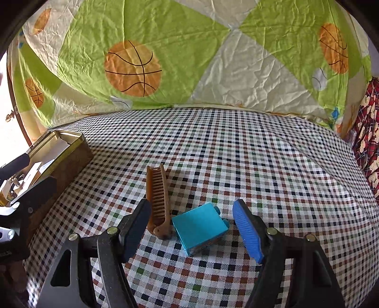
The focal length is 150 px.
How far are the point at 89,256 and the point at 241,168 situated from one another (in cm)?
19.7

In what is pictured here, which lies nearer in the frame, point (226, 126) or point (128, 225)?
point (128, 225)

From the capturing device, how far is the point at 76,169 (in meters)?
0.20

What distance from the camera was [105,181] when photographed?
0.617ft

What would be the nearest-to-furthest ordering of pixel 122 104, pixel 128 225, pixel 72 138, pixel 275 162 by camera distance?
pixel 128 225 < pixel 275 162 < pixel 72 138 < pixel 122 104

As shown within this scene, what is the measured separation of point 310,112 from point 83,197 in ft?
1.75

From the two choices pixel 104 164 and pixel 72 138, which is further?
pixel 72 138

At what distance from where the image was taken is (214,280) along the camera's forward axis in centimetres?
9.6

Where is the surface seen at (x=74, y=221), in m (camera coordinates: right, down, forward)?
(-0.155, 0.077, 0.135)

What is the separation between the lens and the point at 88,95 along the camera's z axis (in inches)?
12.97

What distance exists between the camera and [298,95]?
265mm

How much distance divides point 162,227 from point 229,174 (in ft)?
0.36

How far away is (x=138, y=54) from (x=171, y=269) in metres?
0.39

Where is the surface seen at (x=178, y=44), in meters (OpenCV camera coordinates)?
(-0.027, -0.252, 0.232)

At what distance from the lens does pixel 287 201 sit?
0.489 feet

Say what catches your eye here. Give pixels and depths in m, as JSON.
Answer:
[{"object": "gold tin", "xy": [68, 154], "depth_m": 0.176}, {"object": "checked tablecloth", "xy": [237, 154], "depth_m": 0.221}]

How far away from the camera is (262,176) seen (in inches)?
7.19

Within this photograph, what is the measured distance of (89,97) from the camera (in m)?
0.34
